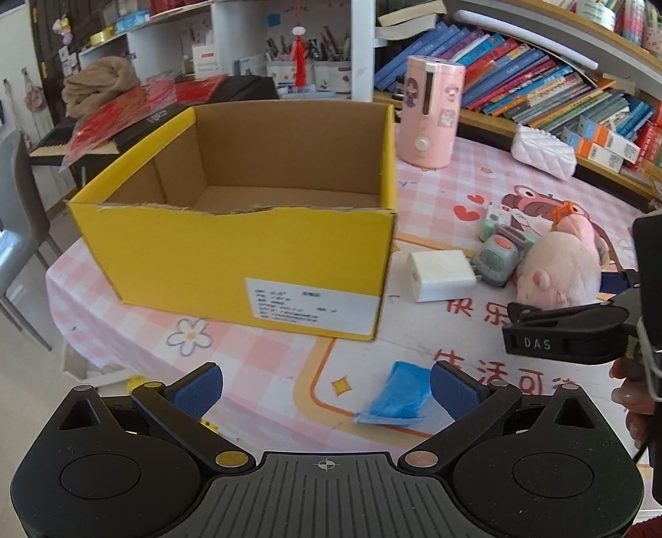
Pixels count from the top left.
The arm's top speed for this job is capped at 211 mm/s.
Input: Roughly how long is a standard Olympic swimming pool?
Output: 50 metres
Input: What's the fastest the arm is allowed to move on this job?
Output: The arm may move at up to 211 mm/s.
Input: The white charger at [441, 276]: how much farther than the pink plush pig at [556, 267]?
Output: 54 mm
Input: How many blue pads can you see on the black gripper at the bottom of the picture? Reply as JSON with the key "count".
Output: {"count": 2}
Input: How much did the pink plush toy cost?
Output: I can't tell from the photo how much the plush toy cost.
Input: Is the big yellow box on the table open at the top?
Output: Yes, the yellow box is open at the top.
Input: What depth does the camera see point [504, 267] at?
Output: 260 mm
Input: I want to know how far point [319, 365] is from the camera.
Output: 225 mm
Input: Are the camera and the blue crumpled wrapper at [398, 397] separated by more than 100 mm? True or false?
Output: true
